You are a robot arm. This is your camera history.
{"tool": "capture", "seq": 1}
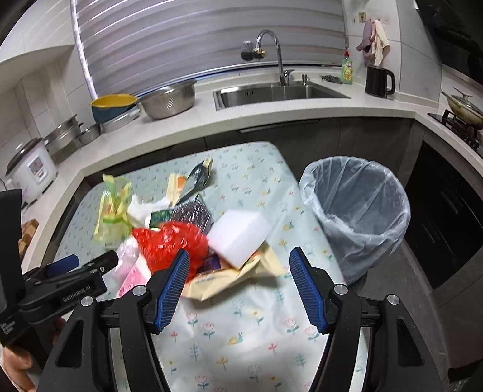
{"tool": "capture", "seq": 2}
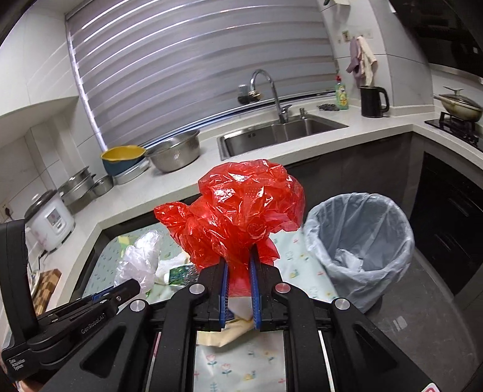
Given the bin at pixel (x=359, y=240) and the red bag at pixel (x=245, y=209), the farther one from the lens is the bin.
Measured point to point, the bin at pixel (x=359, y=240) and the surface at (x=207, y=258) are 53.7 centimeters apart.
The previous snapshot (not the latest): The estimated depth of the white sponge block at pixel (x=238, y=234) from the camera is 22.2 centimeters.
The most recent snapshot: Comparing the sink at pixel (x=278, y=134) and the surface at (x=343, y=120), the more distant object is the sink at pixel (x=278, y=134).
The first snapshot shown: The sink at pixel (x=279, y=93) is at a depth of 95.2 centimeters.
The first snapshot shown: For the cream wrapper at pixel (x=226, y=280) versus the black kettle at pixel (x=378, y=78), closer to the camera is the cream wrapper.
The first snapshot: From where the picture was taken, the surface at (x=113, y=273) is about 23.9 centimeters away.
